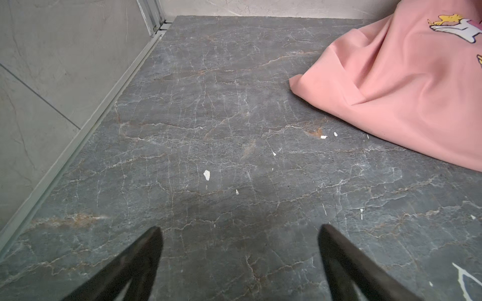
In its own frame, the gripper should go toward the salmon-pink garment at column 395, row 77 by 18.5cm right and 6.3cm up.
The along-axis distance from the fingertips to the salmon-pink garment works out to 14.6cm.
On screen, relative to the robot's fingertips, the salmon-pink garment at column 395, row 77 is higher.
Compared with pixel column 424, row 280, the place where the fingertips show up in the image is higher.
